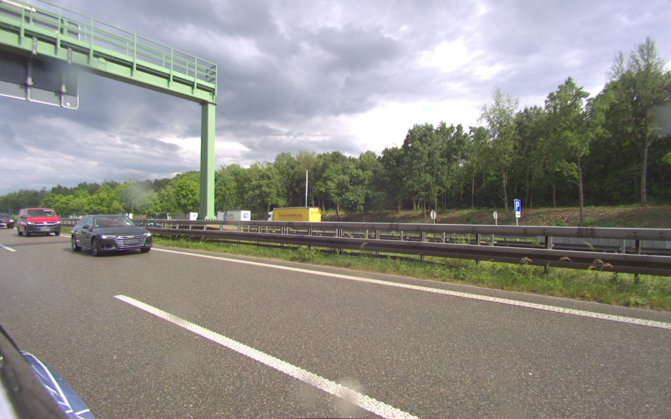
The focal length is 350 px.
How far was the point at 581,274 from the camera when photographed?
6566 millimetres

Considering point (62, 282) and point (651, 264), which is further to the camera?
point (62, 282)

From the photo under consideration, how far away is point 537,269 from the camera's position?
7039mm

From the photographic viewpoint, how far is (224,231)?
15269 millimetres

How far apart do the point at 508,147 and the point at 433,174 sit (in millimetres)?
15018

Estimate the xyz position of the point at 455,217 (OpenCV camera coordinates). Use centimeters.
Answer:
(1976, 135, 5521)

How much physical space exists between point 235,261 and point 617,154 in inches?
2210

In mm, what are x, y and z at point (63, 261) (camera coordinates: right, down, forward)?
(-8643, 1664, 11274)

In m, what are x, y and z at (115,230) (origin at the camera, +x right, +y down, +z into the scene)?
(-7.84, 0.80, 12.74)

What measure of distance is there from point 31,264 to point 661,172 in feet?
235

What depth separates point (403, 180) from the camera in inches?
2557

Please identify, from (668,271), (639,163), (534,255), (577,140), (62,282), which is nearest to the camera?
(668,271)

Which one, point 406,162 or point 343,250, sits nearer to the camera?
point 343,250

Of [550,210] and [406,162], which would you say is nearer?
[550,210]

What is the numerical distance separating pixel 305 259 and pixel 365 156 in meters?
54.0

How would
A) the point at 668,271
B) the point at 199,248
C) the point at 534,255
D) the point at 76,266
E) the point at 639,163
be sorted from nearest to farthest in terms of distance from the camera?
the point at 668,271
the point at 534,255
the point at 76,266
the point at 199,248
the point at 639,163

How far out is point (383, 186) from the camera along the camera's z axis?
218 ft

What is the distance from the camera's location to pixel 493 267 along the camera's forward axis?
7.60 m

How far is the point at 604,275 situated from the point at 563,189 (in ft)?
162

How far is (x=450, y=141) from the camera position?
5711 cm

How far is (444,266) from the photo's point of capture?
778 cm

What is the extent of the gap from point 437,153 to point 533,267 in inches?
1959

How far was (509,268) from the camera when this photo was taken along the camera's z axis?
688 centimetres
